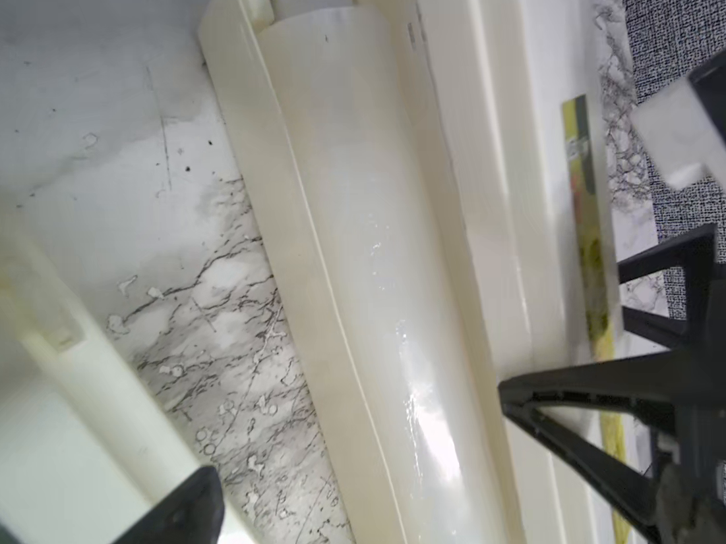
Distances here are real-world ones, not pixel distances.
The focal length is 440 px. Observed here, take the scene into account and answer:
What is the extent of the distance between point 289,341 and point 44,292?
5.23 inches

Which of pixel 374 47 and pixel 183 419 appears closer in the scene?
pixel 374 47

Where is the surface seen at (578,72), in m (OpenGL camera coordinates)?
(0.079, 0.068, -0.146)

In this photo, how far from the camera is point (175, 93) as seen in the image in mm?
215

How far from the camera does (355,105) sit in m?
0.182

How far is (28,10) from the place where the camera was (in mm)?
187

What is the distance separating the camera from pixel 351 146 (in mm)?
183

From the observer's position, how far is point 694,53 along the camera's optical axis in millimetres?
438

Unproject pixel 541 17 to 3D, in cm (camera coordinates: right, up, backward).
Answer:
(5.5, 7.3, -12.4)

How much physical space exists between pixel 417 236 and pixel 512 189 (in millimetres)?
68

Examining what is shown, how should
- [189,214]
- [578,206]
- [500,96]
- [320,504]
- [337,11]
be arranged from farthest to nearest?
[320,504]
[189,214]
[337,11]
[578,206]
[500,96]

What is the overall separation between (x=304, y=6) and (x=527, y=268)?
0.133m

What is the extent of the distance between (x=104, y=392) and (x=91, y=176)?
0.104 metres

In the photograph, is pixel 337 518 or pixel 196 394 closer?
pixel 196 394

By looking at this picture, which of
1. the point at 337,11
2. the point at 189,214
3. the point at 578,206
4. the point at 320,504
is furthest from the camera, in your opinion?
the point at 320,504

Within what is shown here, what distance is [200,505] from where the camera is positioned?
0.097m

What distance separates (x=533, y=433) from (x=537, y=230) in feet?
0.230

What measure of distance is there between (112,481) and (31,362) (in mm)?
37

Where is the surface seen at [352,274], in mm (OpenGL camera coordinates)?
(-3, -1, -192)

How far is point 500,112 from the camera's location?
0.422ft

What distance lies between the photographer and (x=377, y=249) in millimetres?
192

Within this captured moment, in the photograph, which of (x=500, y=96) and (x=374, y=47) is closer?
(x=500, y=96)

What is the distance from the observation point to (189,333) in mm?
224
